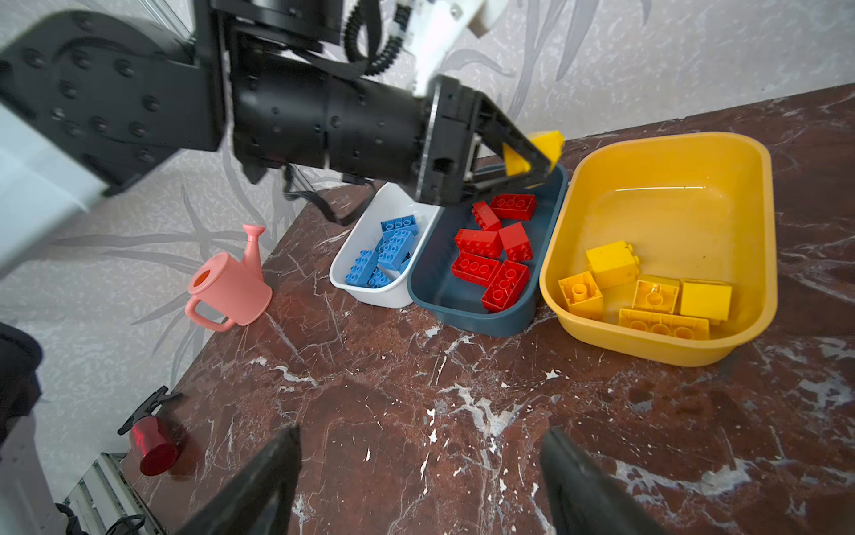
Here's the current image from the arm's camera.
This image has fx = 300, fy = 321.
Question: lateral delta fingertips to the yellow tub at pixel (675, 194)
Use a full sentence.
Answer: The lateral offset of the yellow tub from the gripper fingertips is 12.3 in to the right.

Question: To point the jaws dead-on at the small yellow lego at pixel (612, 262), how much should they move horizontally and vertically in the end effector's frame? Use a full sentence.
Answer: To center the small yellow lego at pixel (612, 262) on the tool axis, the gripper moves 8.1 in to the right and 1.9 in down.

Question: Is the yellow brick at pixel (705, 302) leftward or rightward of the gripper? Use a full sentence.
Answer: Relative to the gripper, the yellow brick at pixel (705, 302) is on the right.

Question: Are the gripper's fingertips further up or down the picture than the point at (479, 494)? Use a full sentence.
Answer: In the picture, the gripper's fingertips appear further up.

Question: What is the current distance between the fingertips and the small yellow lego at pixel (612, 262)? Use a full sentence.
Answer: The Euclidean distance from the gripper fingertips to the small yellow lego at pixel (612, 262) is 12.3 in.

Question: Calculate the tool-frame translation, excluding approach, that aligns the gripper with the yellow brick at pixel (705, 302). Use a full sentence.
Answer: To center the yellow brick at pixel (705, 302) on the tool axis, the gripper moves 10.2 in to the right and 2.3 in down.

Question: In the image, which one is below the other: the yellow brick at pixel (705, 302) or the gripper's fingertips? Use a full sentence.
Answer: The gripper's fingertips appear below the yellow brick at pixel (705, 302) in the image.

